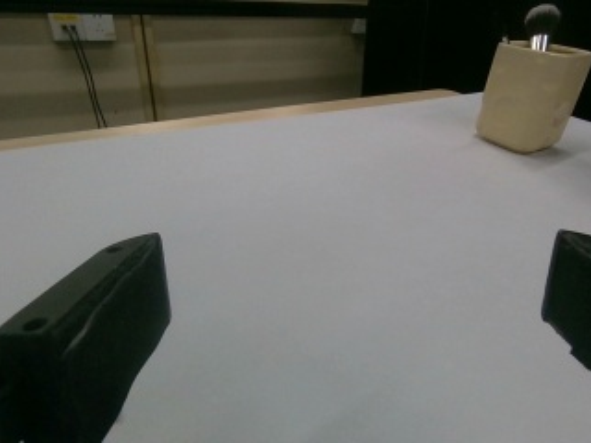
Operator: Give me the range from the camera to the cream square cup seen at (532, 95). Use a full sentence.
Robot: Seen from the camera, the cream square cup seen at (532, 95) lies at a depth of 42.4 centimeters.
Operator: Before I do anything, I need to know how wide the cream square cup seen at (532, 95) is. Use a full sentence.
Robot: Side to side, the width of the cream square cup seen at (532, 95) is about 9.8 centimeters.
